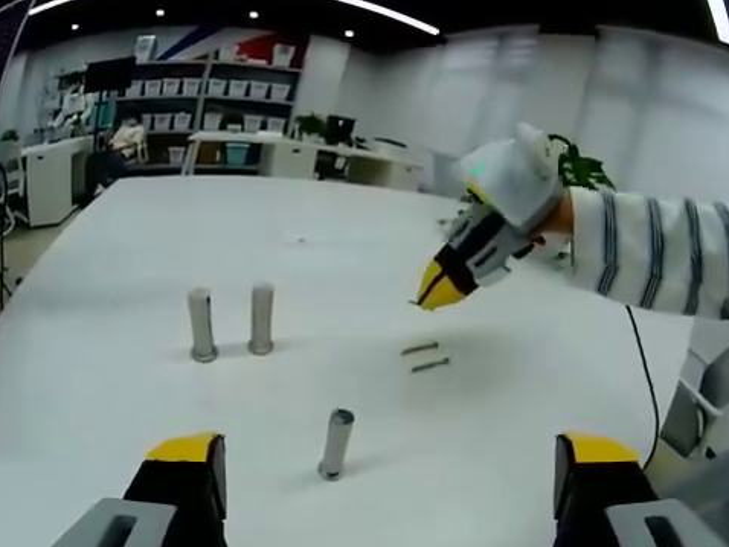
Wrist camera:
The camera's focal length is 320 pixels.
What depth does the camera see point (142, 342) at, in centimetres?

25.7 cm

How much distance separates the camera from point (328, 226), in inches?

26.6 in

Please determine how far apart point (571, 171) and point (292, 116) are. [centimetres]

493.9 cm

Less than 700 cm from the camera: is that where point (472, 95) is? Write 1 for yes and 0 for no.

1

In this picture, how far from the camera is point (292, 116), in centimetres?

476.7 cm

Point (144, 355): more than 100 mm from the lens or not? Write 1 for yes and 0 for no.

1

